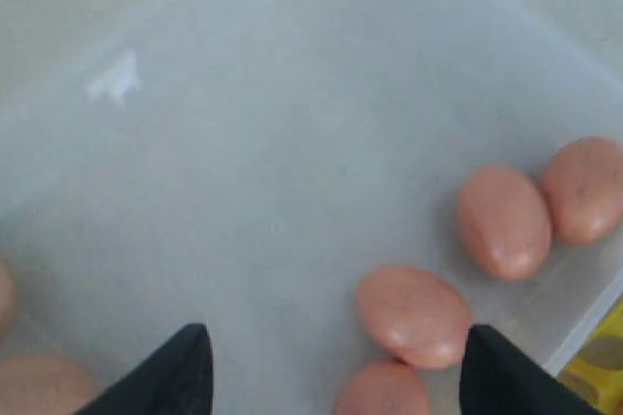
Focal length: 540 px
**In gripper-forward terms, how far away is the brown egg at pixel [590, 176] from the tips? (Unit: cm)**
About 13.8 cm.

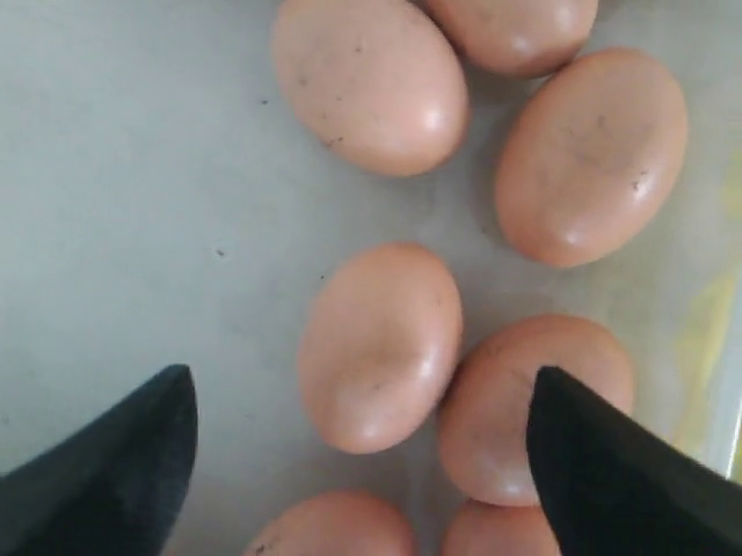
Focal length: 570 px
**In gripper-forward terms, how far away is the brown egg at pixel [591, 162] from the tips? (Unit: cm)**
About 3.0 cm.

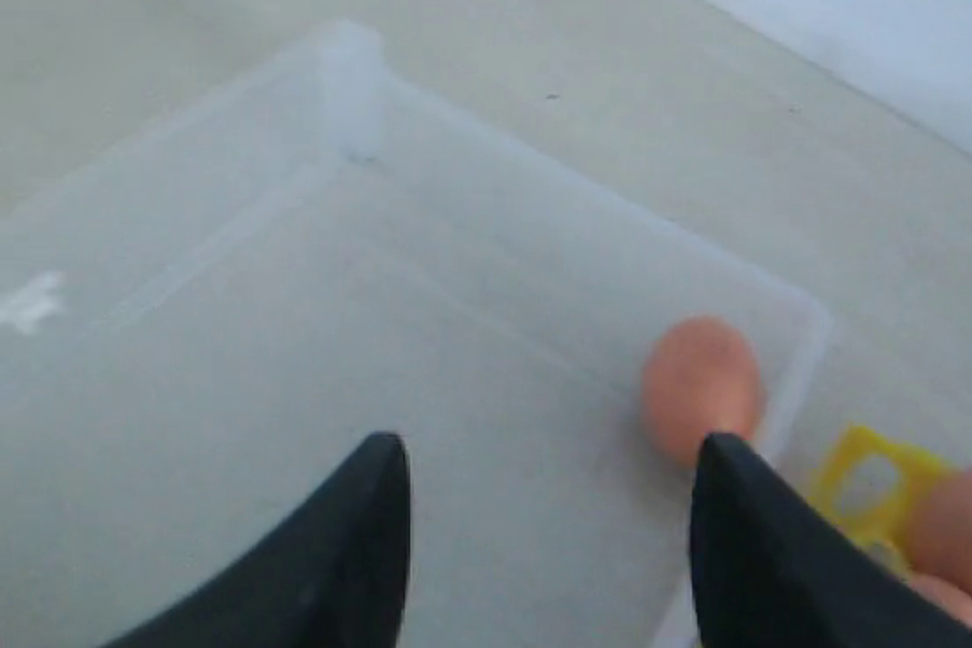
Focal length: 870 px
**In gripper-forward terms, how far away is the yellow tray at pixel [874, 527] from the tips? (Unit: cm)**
About 13.4 cm.

